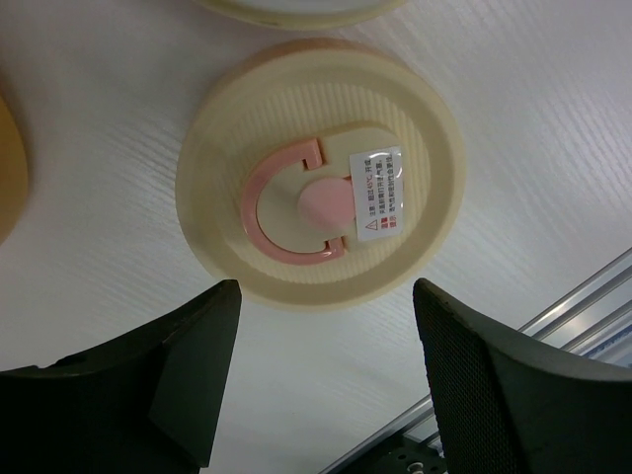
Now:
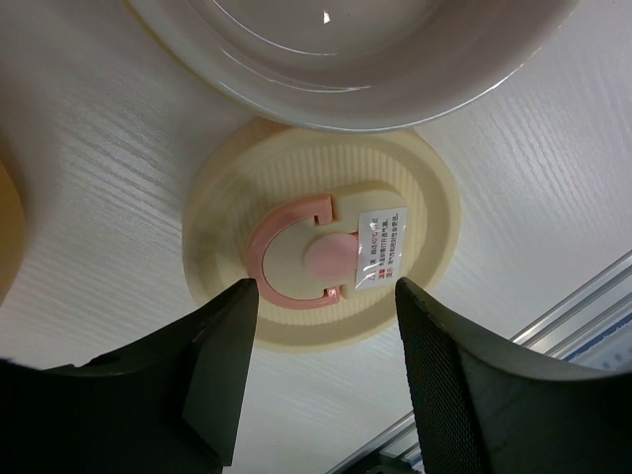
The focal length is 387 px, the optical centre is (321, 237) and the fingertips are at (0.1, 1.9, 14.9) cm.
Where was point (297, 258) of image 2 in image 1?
[291, 206]
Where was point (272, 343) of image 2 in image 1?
[276, 301]
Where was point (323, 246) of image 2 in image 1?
[316, 192]
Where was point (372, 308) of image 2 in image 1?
[380, 266]
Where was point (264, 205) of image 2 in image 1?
[251, 153]
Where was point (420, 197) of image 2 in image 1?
[418, 139]
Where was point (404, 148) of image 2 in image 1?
[394, 82]
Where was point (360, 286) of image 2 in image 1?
[363, 237]
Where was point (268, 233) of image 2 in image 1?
[257, 182]
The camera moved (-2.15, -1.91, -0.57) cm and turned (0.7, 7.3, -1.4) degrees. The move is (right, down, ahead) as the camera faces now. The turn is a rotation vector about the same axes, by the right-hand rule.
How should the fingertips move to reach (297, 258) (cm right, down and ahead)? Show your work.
Same point in image 1: (291, 206)
Lens distortion: small
Corrected for the turn = (291, 206) rotated by (-0.7, -7.3, 1.4) degrees = (241, 209)
Disparity in x = 241 - 297 = -56 px
Pixels from centre = 241 - 321 = -80 px
Depth = (focal length · move right - pixels from centre · move ahead) / disparity = (387 · (-2.15) - (-80) · (-0.57)) / (-56) = (-832.05 - 45.6) / (-56) = -877.65 / (-56) = 15.7 cm
Right of the camera = (x - centre x) · depth / focal length = (297 - 321) · 15.7 / 387 = -1.0 cm
Down from the camera = (y - centre y) · depth / focal length = (258 - 237) · 15.7 / 387 = 0.9 cm
Offset = (right, down, depth) - fingertips = (-1.0, 0.9, 15.7) - (0.1, 1.9, 14.9) = (-1.1, -1.0, 0.8) cm
Between the fingers? maybe
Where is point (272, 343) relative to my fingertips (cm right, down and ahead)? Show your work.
Same point in image 1: (276, 301)
Lens distortion: small
Corrected for the turn = (276, 301) rotated by (-0.7, -7.3, 1.4) degrees = (223, 306)
Disparity in x = 223 - 272 = -49 px
Pixels from centre = 223 - 321 = -98 px
Depth = (focal length · move right - pixels from centre · move ahead) / disparity = (387 · (-2.15) - (-98) · (-0.57)) / (-49) = (-832.05 - 55.86) / (-49) = -887.91 / (-49) = 18.1 cm
Right of the camera = (x - centre x) · depth / focal length = (272 - 321) · 18.1 / 387 = -2.3 cm
Down from the camera = (y - centre y) · depth / focal length = (343 - 237) · 18.1 / 387 = 5.0 cm
Offset = (right, down, depth) - fingertips = (-2.3, 5.0, 18.1) - (0.1, 1.9, 14.9) = (-2.4, 3.1, 3.2) cm
Between the fingers? no
